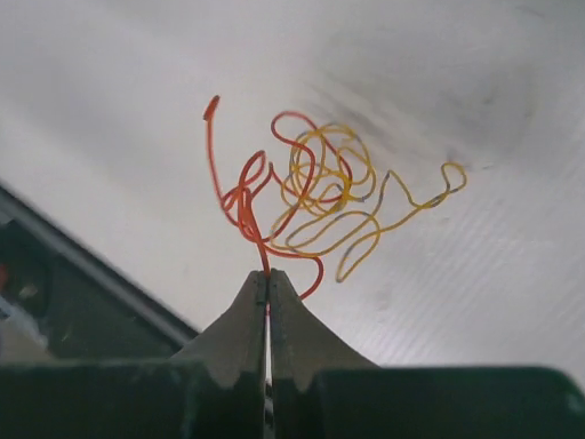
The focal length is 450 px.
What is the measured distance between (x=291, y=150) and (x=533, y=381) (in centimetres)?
22.1

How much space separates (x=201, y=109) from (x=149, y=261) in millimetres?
132

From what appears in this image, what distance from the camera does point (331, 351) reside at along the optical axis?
0.082m

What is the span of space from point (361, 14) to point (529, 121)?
0.088 metres

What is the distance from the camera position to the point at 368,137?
22.6 cm

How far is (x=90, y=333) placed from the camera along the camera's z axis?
399 millimetres

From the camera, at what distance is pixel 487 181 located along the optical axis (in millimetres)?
207

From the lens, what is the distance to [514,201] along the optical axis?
0.205 metres

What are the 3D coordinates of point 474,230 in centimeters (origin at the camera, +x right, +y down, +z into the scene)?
(8.7, 0.5, 21.7)

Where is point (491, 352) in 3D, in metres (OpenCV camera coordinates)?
(0.103, 0.069, 0.233)

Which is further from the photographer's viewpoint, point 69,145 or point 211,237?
point 69,145

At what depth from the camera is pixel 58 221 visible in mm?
373

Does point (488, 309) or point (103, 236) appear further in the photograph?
point (103, 236)

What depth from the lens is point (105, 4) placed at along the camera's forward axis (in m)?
0.273

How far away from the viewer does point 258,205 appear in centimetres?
27.0

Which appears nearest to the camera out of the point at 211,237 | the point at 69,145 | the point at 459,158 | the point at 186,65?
the point at 459,158

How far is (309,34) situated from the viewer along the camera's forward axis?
0.222m

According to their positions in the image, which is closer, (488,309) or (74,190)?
(488,309)

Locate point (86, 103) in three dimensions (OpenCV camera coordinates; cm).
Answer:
(-14.6, -8.2, 30.9)

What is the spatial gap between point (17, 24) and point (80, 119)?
0.083 metres

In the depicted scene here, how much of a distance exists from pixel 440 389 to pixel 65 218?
0.390m

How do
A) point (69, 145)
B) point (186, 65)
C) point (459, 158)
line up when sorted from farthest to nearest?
point (69, 145) > point (186, 65) > point (459, 158)

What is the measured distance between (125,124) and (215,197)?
0.084 metres
